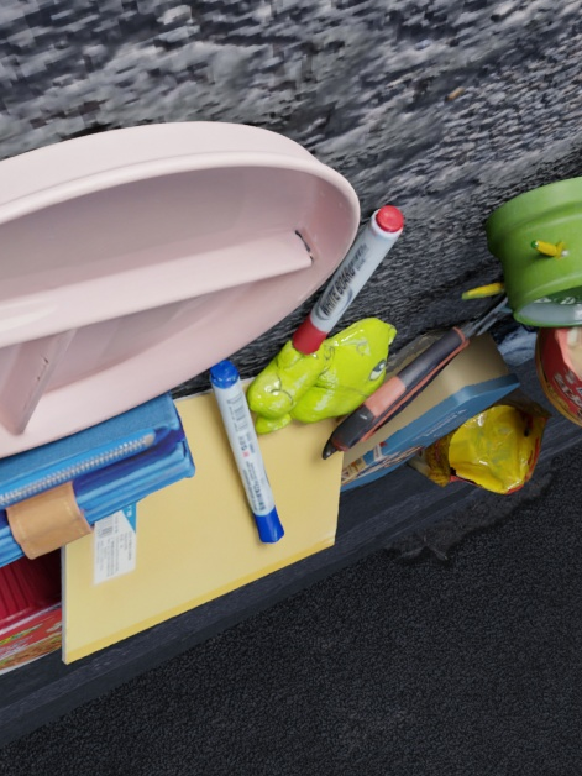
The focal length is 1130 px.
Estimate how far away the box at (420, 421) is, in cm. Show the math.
Edge pixels: (341, 473), (507, 364)
Actual size ≈ 15.0 cm
Size in the image = √((507 - 341)² + (473 - 364)²) = 199 px
Depth = focal length · actual size / size in the image = 1130 · 15.0 / 199 = 85.2 cm
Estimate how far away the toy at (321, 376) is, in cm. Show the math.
Edge pixels: (246, 396), (388, 354)
Actual size ≈ 8.9 cm
Size in the image = √((388 - 246)² + (396 - 354)²) = 148 px
Depth = focal length · actual size / size in the image = 1130 · 8.9 / 148 = 68.0 cm
